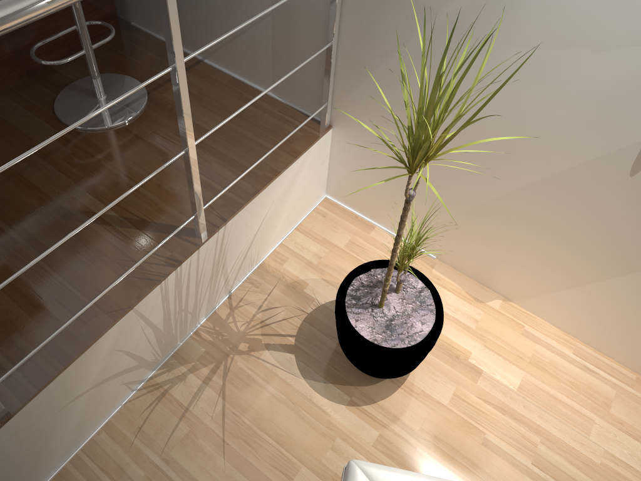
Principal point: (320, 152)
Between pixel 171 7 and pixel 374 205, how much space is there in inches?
58.3

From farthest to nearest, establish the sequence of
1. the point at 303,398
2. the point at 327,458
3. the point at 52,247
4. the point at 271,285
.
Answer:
1. the point at 271,285
2. the point at 303,398
3. the point at 327,458
4. the point at 52,247

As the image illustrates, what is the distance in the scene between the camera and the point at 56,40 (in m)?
2.54

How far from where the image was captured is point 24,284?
174 cm

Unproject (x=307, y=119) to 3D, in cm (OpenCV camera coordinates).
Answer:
(-5, -14, 222)

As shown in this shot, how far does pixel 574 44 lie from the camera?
1.57 meters

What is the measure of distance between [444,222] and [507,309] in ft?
1.49

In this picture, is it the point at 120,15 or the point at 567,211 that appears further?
the point at 120,15

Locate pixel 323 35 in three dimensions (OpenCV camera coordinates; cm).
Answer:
(1, -45, 213)

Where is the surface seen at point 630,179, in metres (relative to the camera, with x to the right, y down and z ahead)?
(0.96, 0.08, 1.70)

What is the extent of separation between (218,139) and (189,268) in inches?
23.4

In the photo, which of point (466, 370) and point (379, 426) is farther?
point (466, 370)

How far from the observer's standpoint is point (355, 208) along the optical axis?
103 inches

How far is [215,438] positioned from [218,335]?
0.38 metres

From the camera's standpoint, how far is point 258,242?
90.0 inches

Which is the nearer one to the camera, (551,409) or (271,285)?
(551,409)

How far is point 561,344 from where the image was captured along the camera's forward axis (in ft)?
7.22

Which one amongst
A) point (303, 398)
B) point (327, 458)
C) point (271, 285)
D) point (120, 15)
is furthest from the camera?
point (120, 15)

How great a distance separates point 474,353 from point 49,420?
1502mm

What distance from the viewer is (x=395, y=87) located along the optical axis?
2058 mm

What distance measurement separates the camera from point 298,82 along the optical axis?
2.37 m

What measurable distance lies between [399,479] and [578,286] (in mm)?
1132

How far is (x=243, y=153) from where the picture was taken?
7.32ft
